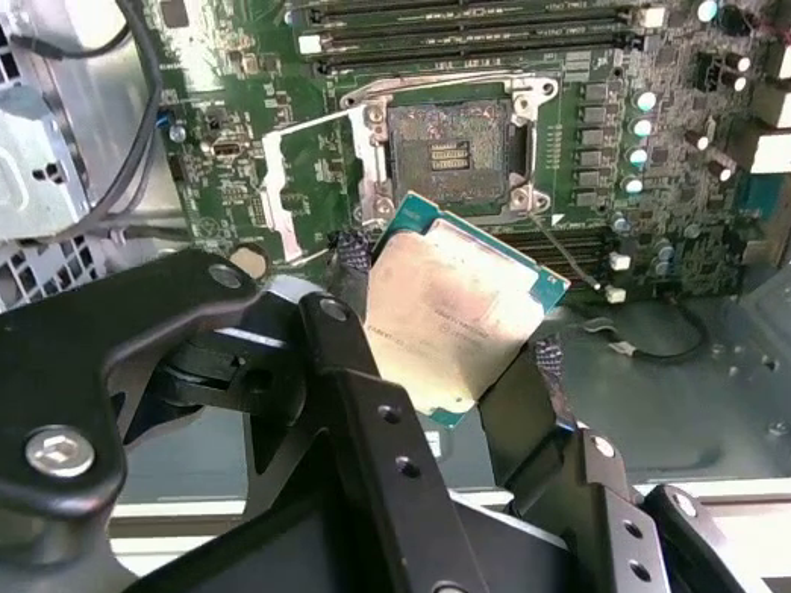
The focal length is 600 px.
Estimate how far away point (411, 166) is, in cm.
30.1
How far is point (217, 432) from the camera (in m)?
0.284
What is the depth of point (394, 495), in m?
0.072
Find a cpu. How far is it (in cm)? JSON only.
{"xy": [459, 311], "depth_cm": 14.3}
